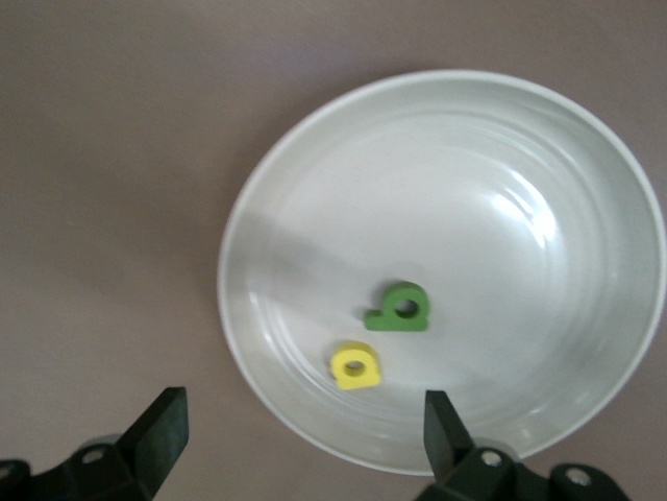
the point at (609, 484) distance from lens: 9.4cm
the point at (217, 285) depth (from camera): 21.3cm
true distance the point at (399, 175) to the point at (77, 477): 15.5cm
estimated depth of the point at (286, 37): 17.4cm
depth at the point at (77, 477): 9.8cm
